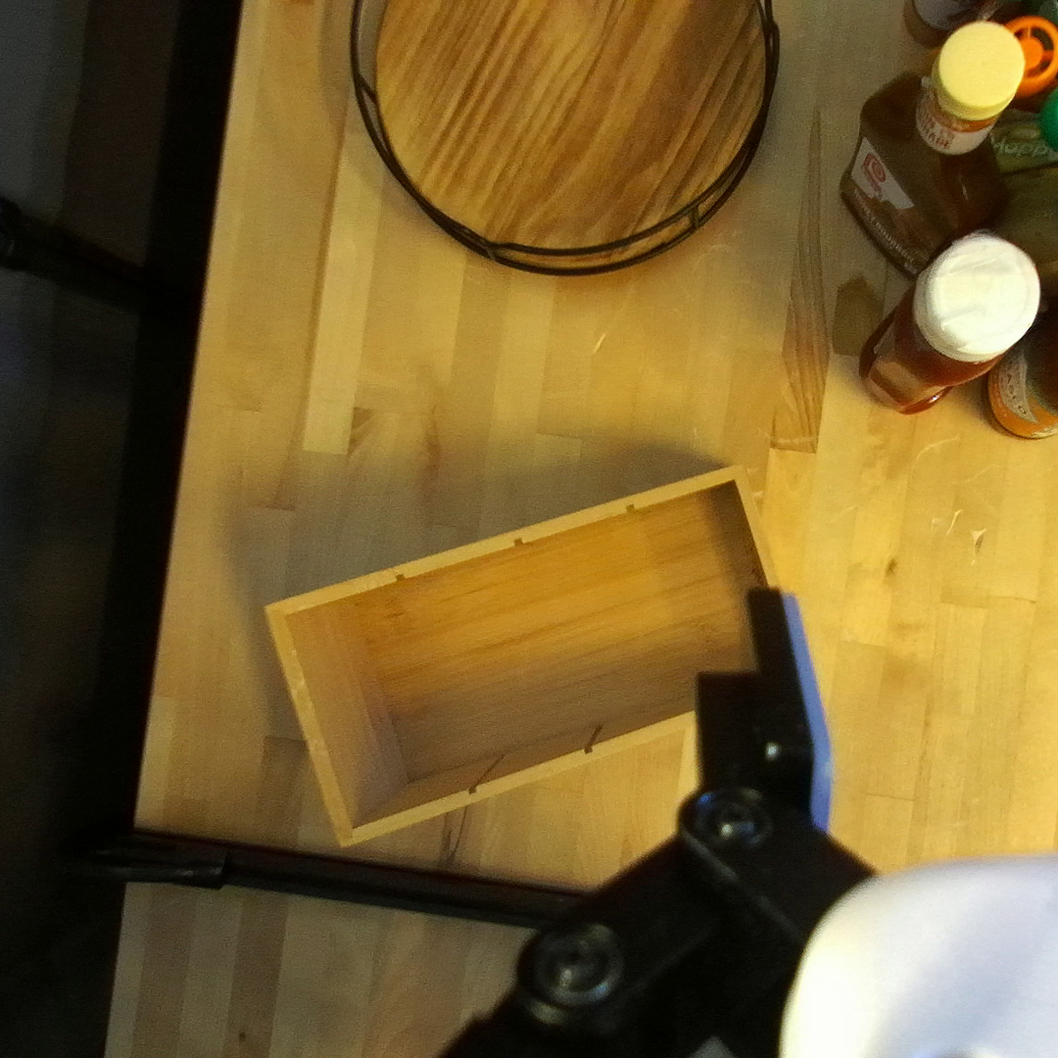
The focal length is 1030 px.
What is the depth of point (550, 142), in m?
0.598
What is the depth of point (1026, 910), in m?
0.076
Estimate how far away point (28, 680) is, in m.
0.733
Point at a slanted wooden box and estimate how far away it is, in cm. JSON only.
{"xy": [488, 662], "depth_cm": 61.4}
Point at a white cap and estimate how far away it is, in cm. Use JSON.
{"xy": [978, 284], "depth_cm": 46.5}
